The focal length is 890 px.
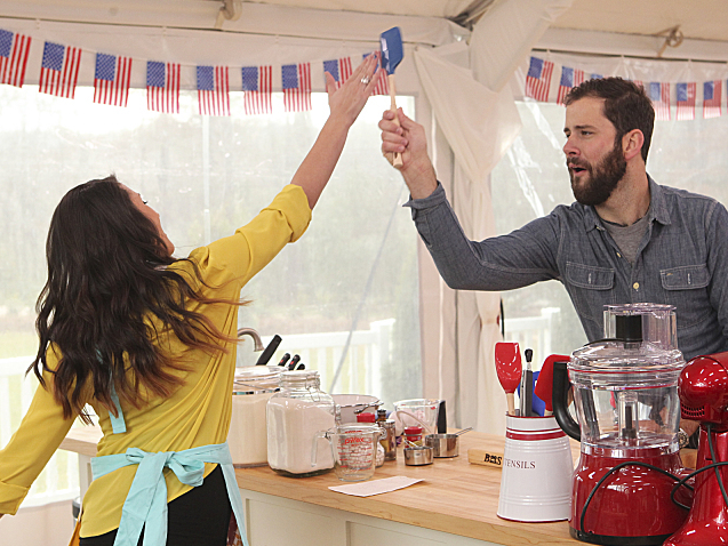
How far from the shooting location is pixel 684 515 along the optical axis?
1.56 metres

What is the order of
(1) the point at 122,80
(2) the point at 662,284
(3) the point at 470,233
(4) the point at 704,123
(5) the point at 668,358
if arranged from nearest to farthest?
(5) the point at 668,358 < (2) the point at 662,284 < (1) the point at 122,80 < (3) the point at 470,233 < (4) the point at 704,123

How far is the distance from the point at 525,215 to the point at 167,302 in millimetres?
3445

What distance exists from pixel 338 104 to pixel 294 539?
3.52 feet

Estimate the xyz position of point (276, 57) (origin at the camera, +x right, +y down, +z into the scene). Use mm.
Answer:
(-403, -987, 4088)

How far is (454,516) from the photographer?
1800 mm

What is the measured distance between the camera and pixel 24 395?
12.2ft

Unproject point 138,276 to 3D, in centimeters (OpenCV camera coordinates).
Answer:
(-41, 1, 162)

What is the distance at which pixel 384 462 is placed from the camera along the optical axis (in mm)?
2331

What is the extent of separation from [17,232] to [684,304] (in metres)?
2.67

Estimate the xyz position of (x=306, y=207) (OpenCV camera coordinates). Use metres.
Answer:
(-0.12, -0.14, 1.87)

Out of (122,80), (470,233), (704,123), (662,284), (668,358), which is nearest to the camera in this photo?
(668,358)

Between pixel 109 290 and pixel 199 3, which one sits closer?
pixel 109 290

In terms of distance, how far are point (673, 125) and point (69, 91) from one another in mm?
3485

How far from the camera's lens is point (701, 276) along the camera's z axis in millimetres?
2208

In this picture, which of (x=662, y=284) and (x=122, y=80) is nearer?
(x=662, y=284)

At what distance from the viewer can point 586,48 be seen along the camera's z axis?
4880mm

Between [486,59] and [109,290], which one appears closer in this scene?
[109,290]

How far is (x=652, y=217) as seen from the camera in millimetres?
2251

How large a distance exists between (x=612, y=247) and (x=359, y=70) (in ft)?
2.63

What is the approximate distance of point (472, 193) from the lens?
14.6ft

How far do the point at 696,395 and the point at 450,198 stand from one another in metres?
3.08

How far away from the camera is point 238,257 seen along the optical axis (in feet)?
5.61
